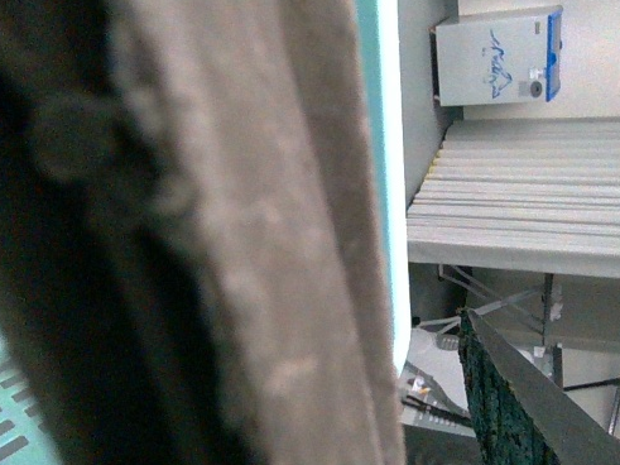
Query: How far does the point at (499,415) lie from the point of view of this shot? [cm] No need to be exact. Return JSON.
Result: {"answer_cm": 8}
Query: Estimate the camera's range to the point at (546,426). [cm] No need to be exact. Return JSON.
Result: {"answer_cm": 7}
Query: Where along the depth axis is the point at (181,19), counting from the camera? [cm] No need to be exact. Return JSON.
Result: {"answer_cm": 7}
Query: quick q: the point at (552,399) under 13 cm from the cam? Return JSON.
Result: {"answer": true}
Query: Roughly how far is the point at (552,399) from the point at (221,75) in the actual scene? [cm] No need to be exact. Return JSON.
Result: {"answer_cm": 7}
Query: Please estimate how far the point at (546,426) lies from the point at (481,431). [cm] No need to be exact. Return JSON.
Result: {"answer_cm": 2}
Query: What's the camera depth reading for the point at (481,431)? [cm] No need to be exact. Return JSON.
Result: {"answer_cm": 9}
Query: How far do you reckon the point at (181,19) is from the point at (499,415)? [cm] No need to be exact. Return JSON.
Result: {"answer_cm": 8}
